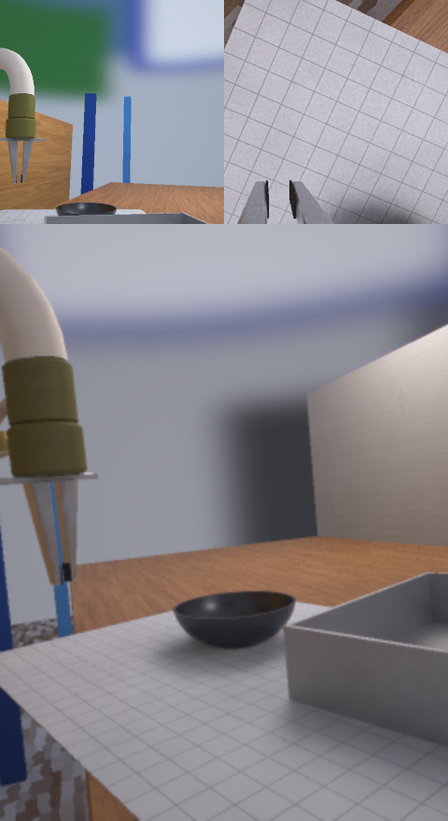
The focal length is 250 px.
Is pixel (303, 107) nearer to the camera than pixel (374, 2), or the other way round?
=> Pixel (303, 107).
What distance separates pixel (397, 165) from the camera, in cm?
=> About 26.9 centimetres.
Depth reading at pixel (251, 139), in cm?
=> About 21.9 centimetres.
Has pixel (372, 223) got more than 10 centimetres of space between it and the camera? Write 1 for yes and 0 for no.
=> 1
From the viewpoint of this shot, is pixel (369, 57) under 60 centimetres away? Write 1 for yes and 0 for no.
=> 1
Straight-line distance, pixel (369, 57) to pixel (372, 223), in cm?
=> About 15.6 centimetres.
